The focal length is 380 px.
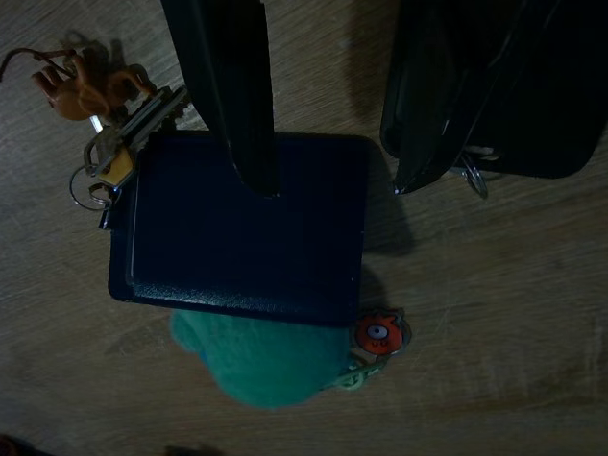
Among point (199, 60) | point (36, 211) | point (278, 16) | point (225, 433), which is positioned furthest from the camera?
point (225, 433)

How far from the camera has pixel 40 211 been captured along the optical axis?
0.222m

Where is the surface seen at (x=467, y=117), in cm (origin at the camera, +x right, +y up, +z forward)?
(3.1, 2.1, 7.3)

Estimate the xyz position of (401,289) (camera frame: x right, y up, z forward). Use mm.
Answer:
(51, -32, 198)

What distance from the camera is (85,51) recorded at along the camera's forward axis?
0.547ft

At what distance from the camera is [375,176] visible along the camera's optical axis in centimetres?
16.9

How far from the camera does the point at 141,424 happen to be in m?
0.335

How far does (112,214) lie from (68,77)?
0.209 feet

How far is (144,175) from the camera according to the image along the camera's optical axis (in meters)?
0.166

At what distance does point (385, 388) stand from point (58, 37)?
0.253m

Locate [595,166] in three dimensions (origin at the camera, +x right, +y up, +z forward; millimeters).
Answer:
(113, 24, 147)

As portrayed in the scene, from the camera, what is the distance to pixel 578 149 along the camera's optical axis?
145 millimetres

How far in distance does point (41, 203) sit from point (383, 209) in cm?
19.3

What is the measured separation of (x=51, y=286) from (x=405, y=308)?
23.4 cm

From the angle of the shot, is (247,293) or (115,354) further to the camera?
(115,354)

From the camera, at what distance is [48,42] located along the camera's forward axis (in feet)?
0.551

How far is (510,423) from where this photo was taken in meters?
0.230

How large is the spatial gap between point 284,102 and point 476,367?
0.579 feet

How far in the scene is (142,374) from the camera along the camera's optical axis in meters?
0.291

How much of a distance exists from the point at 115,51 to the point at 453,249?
0.574 feet

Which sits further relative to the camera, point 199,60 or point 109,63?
point 109,63

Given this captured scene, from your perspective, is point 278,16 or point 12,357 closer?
point 278,16

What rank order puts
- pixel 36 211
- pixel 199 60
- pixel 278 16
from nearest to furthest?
pixel 199 60 < pixel 278 16 < pixel 36 211
